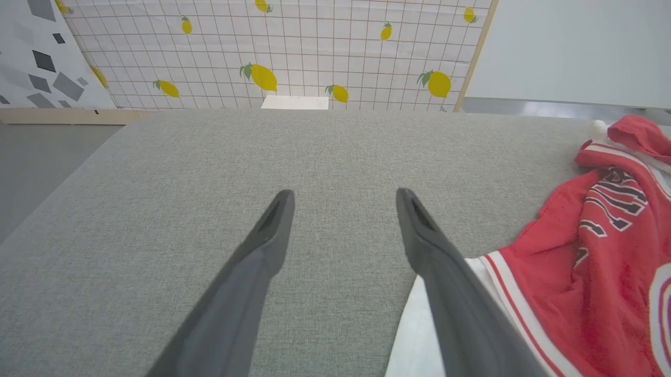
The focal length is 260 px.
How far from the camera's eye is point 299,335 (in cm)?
16.8

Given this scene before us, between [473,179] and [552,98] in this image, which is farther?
[552,98]

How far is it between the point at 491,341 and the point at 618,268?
21.5 centimetres

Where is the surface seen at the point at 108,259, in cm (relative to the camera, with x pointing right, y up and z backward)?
(-19.0, -6.9, -20.5)

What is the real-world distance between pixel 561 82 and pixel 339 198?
1311 millimetres

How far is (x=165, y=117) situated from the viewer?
15.40 inches

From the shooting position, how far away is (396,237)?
22.0 centimetres

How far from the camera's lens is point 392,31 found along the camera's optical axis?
75.4 cm

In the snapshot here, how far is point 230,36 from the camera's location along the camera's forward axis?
765 millimetres

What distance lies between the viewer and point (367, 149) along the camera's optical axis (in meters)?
0.313

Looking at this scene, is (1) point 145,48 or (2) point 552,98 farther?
(2) point 552,98

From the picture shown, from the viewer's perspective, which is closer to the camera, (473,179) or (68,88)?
(473,179)

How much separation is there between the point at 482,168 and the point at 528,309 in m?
0.161

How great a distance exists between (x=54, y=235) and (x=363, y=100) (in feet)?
2.765

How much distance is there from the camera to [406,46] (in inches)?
30.88

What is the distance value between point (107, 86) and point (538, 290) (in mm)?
1258

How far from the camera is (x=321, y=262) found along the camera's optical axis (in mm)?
203

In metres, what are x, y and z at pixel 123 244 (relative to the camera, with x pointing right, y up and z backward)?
(-0.185, -0.059, -0.216)

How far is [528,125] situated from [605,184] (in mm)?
167

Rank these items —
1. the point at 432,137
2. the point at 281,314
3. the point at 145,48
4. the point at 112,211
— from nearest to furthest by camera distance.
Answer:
the point at 281,314, the point at 112,211, the point at 432,137, the point at 145,48

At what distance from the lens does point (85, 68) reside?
0.831 metres

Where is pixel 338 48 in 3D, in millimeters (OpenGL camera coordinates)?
(12, 403, -788)

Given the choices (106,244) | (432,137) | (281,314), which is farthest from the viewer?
(432,137)
